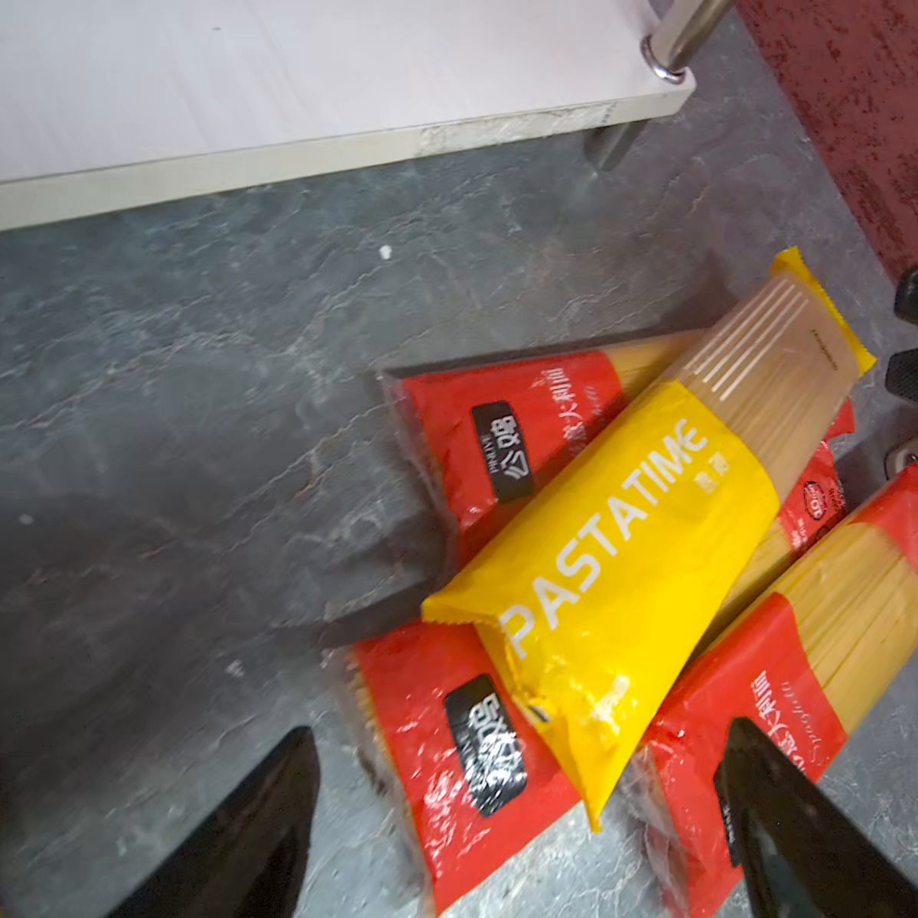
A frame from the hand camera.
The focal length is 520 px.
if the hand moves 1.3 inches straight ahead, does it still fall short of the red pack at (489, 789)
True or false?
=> True.
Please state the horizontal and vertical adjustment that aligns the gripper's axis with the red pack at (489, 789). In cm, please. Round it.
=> Left: 1 centimetre, then down: 9 centimetres.
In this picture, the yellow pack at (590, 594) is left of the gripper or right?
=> Right.
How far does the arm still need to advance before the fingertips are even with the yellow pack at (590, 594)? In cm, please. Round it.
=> 8 centimetres.
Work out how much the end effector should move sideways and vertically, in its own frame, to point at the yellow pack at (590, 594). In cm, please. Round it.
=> Right: 3 centimetres, then down: 4 centimetres.
